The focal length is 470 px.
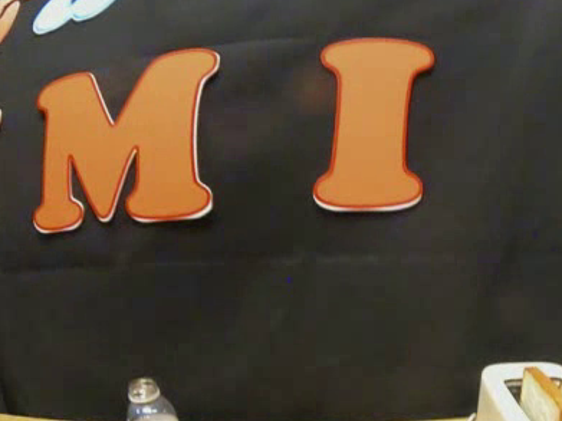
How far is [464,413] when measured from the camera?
682 mm

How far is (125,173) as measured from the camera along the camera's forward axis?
74.8 centimetres

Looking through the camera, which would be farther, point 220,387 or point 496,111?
point 220,387

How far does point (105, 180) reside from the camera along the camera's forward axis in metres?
0.755

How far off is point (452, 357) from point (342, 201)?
0.338 meters

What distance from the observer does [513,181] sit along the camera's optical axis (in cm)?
65.1

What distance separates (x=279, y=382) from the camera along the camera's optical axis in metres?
0.733

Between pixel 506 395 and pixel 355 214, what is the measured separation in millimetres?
379

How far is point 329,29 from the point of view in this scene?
0.688 metres

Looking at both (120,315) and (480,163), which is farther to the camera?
(120,315)

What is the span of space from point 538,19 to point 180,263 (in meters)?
0.730

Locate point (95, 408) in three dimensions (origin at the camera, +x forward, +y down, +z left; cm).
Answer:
(81.3, 39.2, 41.6)

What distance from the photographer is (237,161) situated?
2.359 ft

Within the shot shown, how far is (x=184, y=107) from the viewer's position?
72.3 cm

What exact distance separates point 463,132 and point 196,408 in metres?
0.690

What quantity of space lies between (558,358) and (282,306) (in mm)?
487

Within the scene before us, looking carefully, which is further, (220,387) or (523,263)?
(220,387)

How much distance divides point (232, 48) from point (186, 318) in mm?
487

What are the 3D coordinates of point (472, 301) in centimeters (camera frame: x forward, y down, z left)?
(67.0, 16.0, -30.0)

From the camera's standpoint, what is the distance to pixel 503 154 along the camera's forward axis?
65.3 centimetres

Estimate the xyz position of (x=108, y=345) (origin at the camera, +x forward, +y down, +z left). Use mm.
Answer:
(792, 244, 340)
